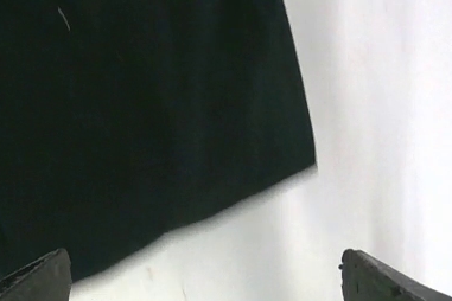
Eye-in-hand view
Where is the black cloth @ (108, 61) left-right relative to the gripper fingers, and how far (cm)?
Answer: 5.7 centimeters left.
Would the gripper still be short of the black cloth @ (108, 61) after advancing 7 centimeters in the direction it points? True or false?
Answer: True.
